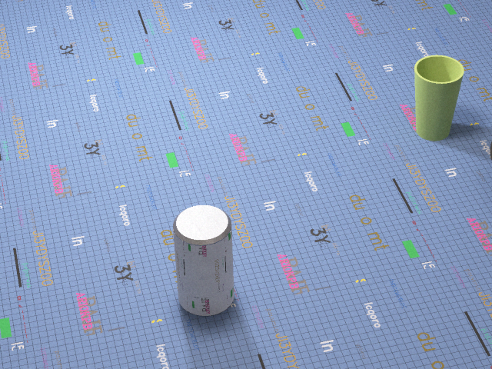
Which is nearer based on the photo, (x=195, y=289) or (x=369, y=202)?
(x=195, y=289)

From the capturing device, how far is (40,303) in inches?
56.50

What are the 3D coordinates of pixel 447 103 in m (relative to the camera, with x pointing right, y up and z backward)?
(0.267, 0.108, -1.608)

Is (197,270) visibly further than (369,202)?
No

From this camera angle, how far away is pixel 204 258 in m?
1.348

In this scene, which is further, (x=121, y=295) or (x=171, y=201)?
(x=171, y=201)

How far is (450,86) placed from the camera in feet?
5.207

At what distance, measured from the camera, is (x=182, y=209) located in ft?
5.110

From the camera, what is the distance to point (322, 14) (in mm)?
1902

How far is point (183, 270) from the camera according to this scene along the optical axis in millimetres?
1373

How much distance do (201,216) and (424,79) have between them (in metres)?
0.401

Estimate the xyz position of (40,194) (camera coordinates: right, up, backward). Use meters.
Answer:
(-0.269, -0.014, -1.584)

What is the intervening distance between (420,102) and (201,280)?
0.436m

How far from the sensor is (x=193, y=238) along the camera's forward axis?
1337mm

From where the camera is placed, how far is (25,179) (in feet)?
5.277

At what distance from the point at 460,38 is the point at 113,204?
62.3 cm

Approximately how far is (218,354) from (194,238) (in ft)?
0.456
